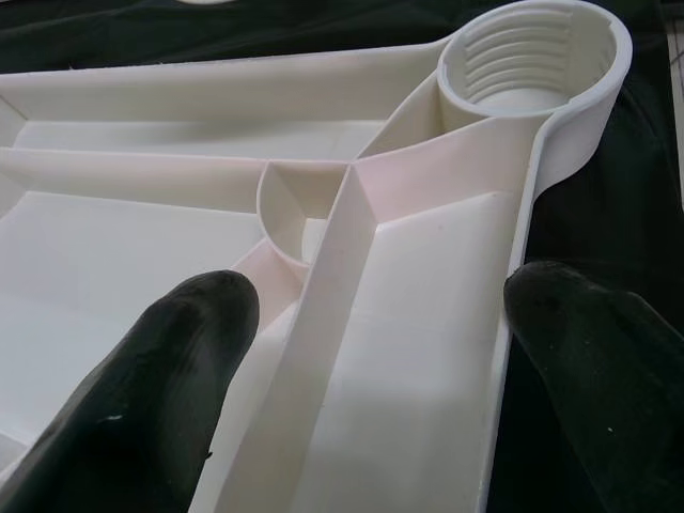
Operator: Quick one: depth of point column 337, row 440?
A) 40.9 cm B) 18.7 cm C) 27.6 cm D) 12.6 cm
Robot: D
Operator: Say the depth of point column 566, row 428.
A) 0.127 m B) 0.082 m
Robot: B
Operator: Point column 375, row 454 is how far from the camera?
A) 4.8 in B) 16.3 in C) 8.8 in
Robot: A
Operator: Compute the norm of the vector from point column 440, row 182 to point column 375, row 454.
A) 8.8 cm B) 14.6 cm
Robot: A
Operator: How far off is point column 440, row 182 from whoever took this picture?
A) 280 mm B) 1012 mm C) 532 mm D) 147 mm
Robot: D
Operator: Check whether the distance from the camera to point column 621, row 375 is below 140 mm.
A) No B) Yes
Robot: B
